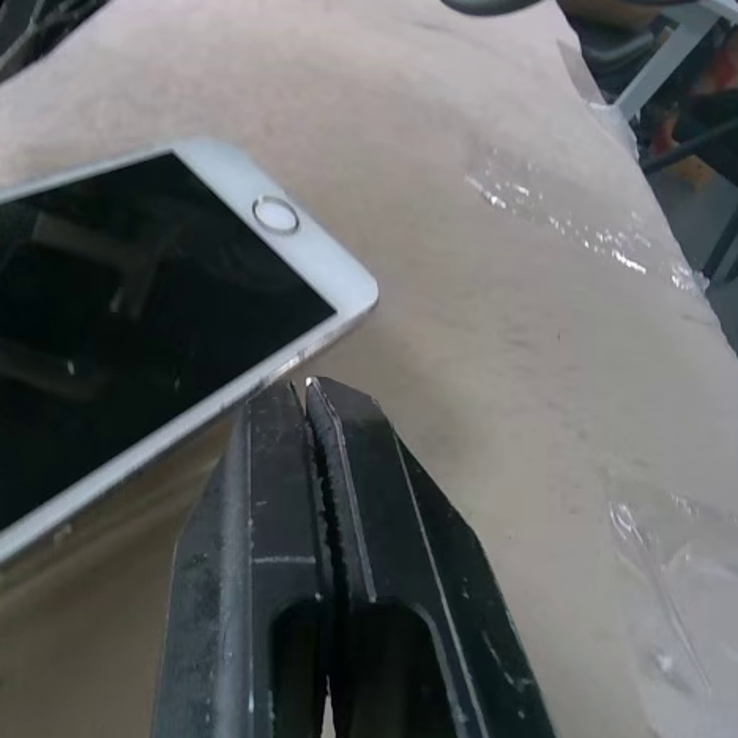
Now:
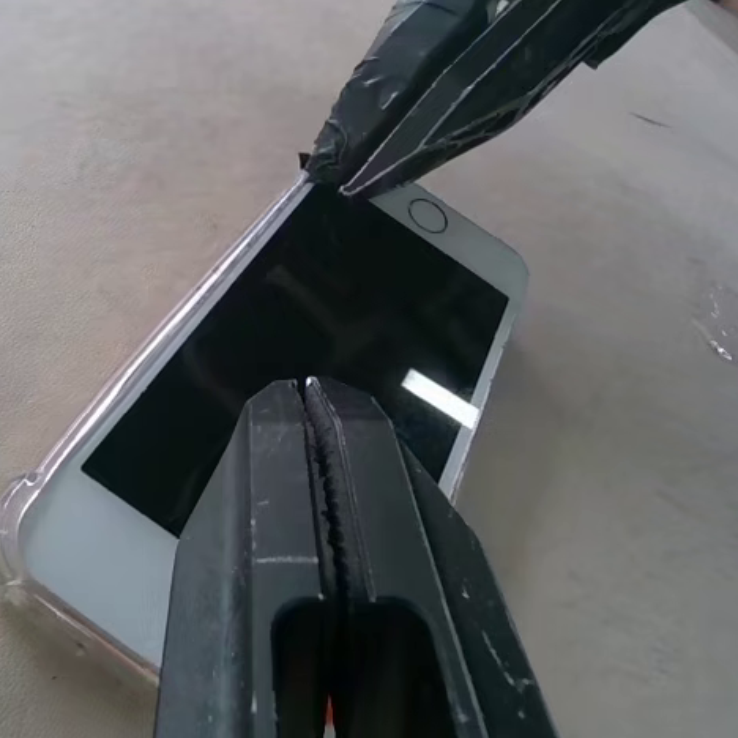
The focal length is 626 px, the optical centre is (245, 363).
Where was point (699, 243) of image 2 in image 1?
[474, 117]
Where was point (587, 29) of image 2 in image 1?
out of view
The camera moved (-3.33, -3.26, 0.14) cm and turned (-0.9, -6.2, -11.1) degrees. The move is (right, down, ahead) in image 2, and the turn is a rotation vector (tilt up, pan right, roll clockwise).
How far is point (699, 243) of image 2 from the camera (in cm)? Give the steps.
Same point in image 1: (474, 117)
Lens distortion: too large to triangulate
Depth by eye ~ 21.4 cm
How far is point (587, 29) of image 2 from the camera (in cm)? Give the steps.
Same point in image 1: out of view, so can't triangulate
Depth by eye ~ 12.5 cm
